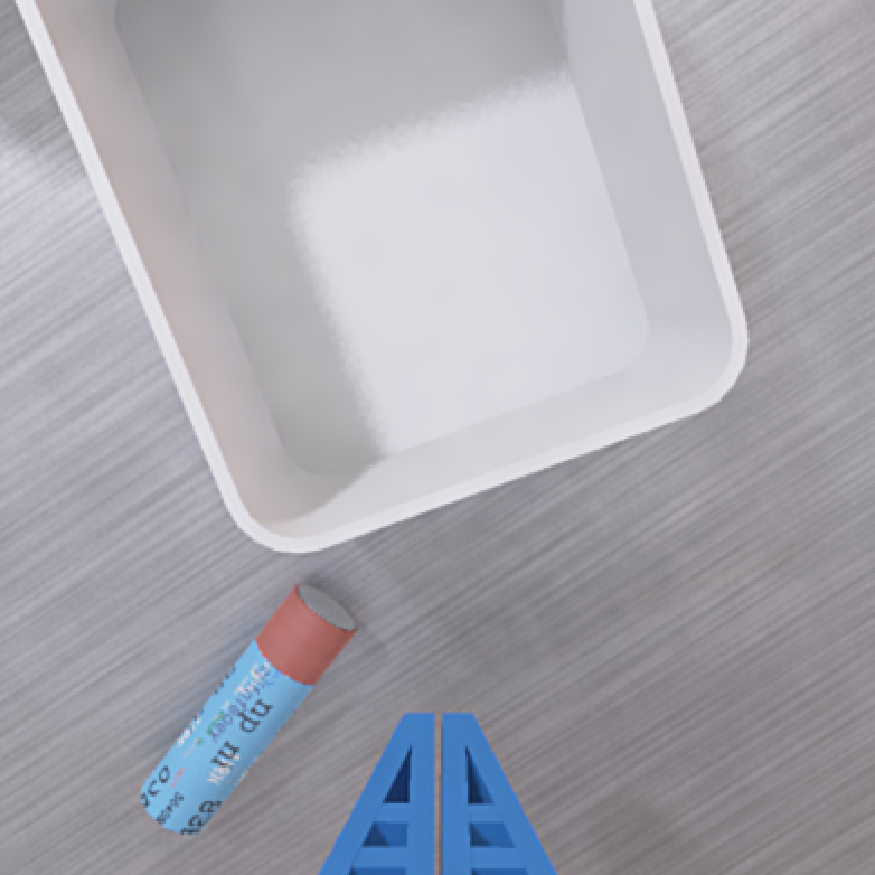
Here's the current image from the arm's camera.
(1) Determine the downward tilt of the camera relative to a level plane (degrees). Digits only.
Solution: 82
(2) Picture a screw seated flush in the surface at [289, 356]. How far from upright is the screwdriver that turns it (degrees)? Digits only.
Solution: 0
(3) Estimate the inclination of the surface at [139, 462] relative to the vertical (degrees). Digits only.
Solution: 90
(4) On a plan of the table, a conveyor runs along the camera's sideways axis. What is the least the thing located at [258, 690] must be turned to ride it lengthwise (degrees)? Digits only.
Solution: 53
